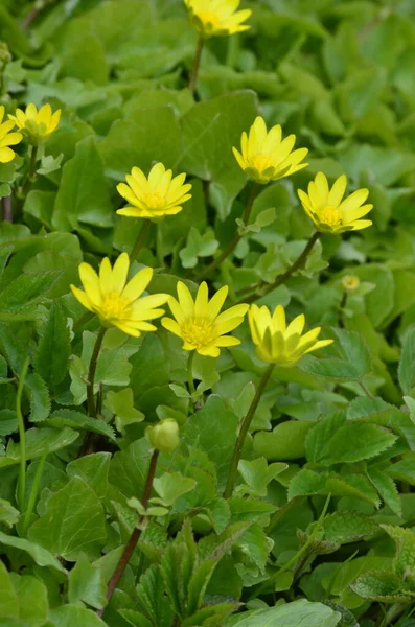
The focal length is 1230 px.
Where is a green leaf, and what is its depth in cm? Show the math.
Pixel: (83, 191)
Edges: (75, 229), (89, 137)
Apparent span = sqrt((89 - 75)**2 + (229 - 137)**2) = 93 px
Actual span ~ 4.5 cm
Depth = focal length * actual span / apparent span = 1230 * 4.5 / 93 = 59.5 cm
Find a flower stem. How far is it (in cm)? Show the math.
Pixel: (134, 534)
Edges: (100, 613), (157, 450)
Apparent span = sqrt((157 - 100)**2 + (613 - 450)**2) = 173 px
Actual span ~ 6.4 cm
Depth = focal length * actual span / apparent span = 1230 * 6.4 / 173 = 45.5 cm
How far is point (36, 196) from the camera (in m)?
0.59
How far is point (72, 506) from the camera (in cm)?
47.5
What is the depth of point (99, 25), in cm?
73.5
